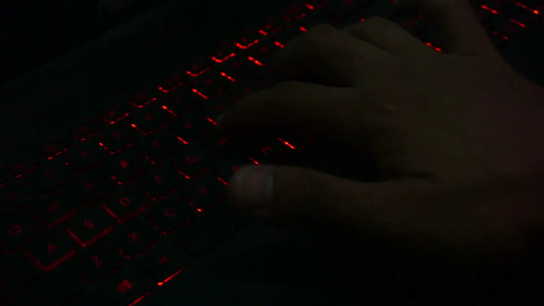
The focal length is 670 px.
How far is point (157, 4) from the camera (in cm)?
36.2
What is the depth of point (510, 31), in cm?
36.0
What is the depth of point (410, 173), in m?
0.257
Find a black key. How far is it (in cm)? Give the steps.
Location: (209, 228)
Opposite edges: (180, 244), (239, 213)
Size in pixels = sqrt((239 - 180)^2 + (244 - 213)^2) = 67 px
Physical size: about 2.8 cm
Distance from the camera = focal length * physical size / size in pixels = 670 * 2.8 / 67 = 28.0 cm
